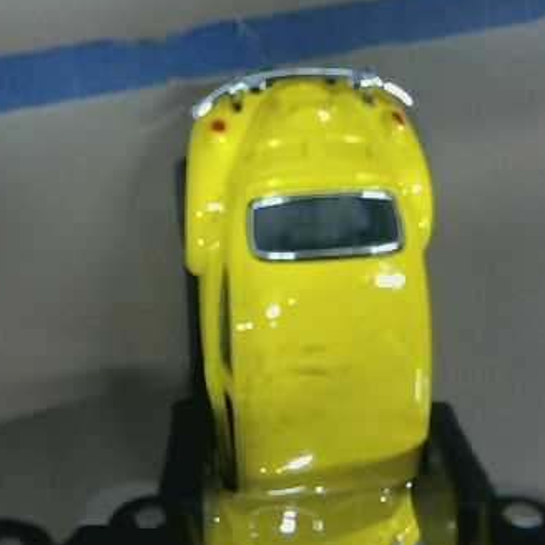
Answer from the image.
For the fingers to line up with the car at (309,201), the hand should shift 0.2 cm left.
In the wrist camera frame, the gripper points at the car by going up.
